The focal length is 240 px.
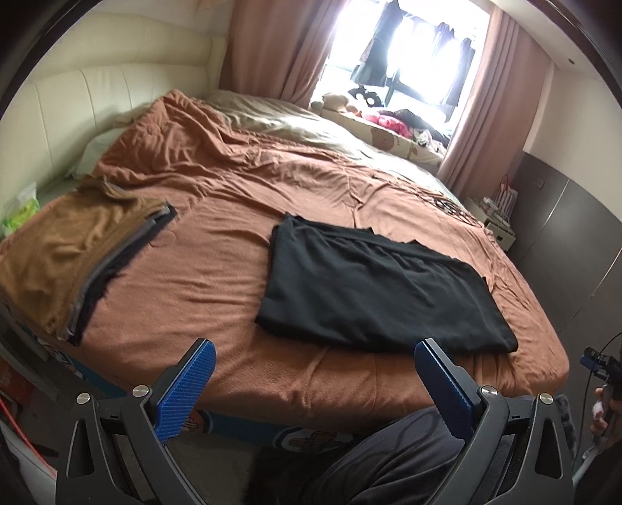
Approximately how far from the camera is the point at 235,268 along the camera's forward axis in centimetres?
38.5

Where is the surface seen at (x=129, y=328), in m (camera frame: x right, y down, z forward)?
(-0.237, 0.077, 0.234)

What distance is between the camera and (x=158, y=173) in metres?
0.538

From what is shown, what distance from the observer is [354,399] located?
0.265 meters

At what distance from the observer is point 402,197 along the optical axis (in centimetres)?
87.2

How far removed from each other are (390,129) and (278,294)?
1850 millimetres

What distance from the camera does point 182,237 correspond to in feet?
1.312

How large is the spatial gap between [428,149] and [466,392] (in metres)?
2.055

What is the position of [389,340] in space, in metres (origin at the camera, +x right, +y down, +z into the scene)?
(0.109, 0.102, 0.320)

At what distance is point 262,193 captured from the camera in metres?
0.629

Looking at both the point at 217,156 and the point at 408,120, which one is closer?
the point at 217,156

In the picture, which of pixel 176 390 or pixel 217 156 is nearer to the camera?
pixel 176 390

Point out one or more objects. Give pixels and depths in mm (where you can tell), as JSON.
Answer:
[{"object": "black garment", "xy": [373, 288], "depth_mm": 411}, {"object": "brown bedspread", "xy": [218, 253], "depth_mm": 397}, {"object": "cream padded headboard", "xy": [78, 101]}]

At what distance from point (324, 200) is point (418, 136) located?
1531mm

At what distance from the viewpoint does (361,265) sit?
45.1cm

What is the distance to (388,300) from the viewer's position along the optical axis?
0.398 m

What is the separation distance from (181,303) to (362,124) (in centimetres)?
177.6

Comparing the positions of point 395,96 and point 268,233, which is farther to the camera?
point 395,96
